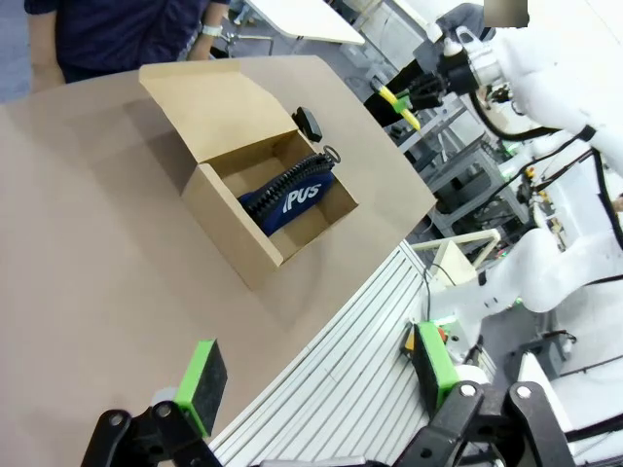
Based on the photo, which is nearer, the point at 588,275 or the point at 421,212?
the point at 588,275

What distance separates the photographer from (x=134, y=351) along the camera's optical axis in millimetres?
379

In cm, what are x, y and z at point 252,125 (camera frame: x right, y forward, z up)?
(-9.9, 56.9, 19.1)

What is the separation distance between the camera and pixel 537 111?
1.694 feet

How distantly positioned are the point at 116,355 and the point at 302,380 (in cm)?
37.8

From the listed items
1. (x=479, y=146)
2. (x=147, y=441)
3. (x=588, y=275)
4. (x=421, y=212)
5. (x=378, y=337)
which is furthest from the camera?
(x=479, y=146)

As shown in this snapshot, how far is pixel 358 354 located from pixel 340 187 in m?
0.373

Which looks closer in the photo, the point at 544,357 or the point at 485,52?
the point at 485,52

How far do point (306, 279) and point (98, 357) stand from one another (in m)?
0.351

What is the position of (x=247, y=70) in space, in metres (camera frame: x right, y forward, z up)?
(-0.153, 0.775, 0.404)

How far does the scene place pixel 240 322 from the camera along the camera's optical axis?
487 millimetres

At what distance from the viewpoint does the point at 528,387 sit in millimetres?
94

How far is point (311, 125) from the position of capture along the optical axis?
734mm

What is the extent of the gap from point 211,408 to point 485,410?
0.321ft

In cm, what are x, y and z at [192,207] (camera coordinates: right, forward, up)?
(-18.1, 51.5, 4.7)

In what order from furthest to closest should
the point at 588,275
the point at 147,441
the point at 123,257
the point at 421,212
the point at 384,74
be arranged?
the point at 384,74 > the point at 421,212 > the point at 588,275 > the point at 123,257 > the point at 147,441

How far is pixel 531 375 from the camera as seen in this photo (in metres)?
0.994

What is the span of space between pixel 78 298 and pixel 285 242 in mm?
346

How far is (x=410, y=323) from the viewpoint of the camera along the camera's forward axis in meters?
0.896

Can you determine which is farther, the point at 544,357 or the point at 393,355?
the point at 544,357

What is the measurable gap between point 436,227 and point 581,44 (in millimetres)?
2564

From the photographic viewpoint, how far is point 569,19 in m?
2.376

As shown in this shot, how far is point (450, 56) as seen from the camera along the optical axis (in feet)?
1.825
